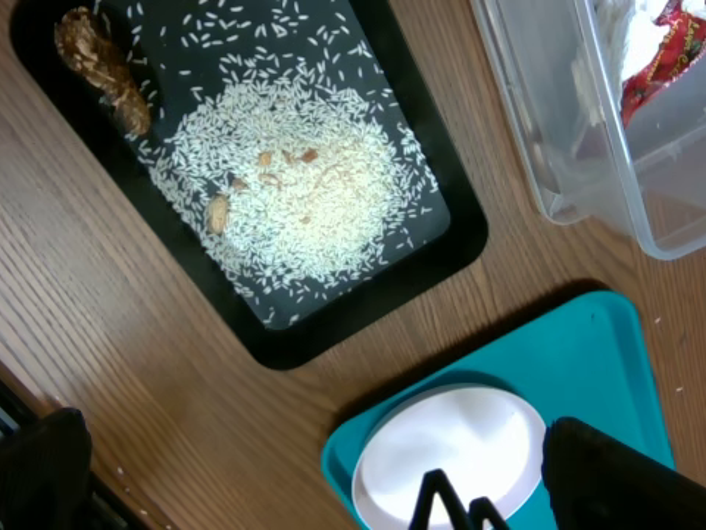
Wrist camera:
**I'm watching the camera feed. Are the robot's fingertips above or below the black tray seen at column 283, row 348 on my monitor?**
Below.

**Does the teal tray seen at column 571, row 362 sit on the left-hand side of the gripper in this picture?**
No.

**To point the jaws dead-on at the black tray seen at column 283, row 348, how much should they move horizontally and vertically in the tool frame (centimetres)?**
Left by 2.8 centimetres, down by 14.4 centimetres.

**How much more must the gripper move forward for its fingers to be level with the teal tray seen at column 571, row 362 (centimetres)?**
About 28.1 centimetres.

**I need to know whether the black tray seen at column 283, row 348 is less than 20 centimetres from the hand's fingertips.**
No.

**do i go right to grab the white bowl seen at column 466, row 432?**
Yes.

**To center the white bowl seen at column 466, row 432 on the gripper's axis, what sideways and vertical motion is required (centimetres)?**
Right by 13.5 centimetres, down by 25.9 centimetres.

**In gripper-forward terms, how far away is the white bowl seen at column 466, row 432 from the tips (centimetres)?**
About 25.8 centimetres.

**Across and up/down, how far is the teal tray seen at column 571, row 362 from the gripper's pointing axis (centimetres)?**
Right by 22.9 centimetres, down by 19.8 centimetres.

